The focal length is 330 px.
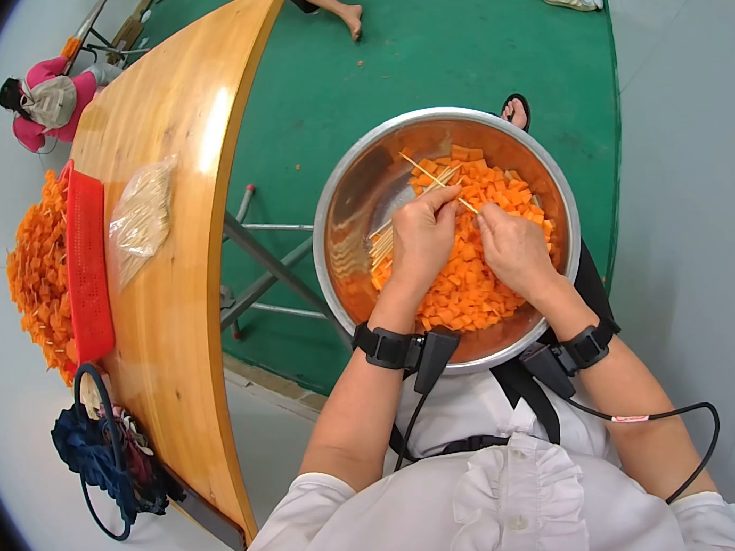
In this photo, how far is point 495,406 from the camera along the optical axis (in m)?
0.32

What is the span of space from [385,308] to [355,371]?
6.9cm

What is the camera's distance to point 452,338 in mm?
308

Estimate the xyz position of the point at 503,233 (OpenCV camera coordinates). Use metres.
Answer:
(0.130, -0.041, 0.296)

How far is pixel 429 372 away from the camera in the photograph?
0.32m

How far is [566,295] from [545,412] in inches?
5.35

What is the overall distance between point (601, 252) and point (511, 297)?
2.122ft

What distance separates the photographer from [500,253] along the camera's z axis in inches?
11.76

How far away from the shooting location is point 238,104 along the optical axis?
287 mm

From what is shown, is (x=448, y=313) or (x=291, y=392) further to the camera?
(x=291, y=392)

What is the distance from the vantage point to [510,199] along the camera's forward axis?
0.36 metres

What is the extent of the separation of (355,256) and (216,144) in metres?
0.22

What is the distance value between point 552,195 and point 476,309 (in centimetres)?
17.0

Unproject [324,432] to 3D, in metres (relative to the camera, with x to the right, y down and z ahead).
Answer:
(-0.050, 0.155, 0.302)

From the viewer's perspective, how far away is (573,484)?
146 mm

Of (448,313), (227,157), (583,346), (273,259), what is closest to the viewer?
(583,346)

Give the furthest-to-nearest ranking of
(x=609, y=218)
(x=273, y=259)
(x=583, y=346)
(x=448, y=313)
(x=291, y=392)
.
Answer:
1. (x=291, y=392)
2. (x=609, y=218)
3. (x=273, y=259)
4. (x=448, y=313)
5. (x=583, y=346)

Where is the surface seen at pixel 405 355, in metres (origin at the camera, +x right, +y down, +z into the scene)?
(0.035, 0.079, 0.315)

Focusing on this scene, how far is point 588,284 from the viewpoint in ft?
1.26

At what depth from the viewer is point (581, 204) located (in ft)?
2.64

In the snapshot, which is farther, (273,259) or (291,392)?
(291,392)

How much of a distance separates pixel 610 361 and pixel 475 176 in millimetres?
273
